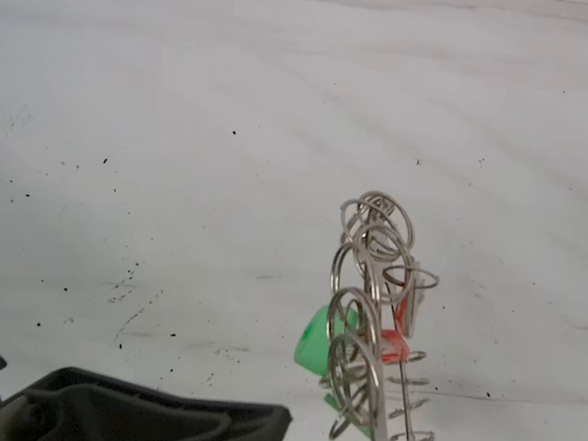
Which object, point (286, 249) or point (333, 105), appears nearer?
point (286, 249)

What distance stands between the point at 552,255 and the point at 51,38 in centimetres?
47.3

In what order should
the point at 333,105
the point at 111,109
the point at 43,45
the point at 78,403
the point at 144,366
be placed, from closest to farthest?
the point at 78,403, the point at 144,366, the point at 333,105, the point at 111,109, the point at 43,45

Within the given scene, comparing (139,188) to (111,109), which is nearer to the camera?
(139,188)

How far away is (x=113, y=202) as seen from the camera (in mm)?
450

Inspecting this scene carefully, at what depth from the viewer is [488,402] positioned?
345 millimetres

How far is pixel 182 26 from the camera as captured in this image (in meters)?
0.495

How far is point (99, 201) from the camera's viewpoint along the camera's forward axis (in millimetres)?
453

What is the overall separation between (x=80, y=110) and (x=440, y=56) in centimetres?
31.5

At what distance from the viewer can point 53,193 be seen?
0.463 metres

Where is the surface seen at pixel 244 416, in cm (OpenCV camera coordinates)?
(-1.1, 4.4, 12.7)

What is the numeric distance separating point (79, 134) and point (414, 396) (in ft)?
1.130

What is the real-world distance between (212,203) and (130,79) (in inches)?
5.47

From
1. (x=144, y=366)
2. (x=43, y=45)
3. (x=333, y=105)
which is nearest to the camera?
(x=144, y=366)

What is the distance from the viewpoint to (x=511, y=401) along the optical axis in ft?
1.122

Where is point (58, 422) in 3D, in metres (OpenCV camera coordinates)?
(-0.060, 0.050, 0.145)

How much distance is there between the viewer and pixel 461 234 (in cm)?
38.5

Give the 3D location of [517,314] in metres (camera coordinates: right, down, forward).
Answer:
(0.163, 0.064, 0.359)

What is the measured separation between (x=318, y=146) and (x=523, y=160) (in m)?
0.165

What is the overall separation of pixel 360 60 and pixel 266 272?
0.189 m

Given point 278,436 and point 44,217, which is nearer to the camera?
point 278,436

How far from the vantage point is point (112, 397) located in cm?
14.7

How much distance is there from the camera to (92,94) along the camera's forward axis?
19.22 inches
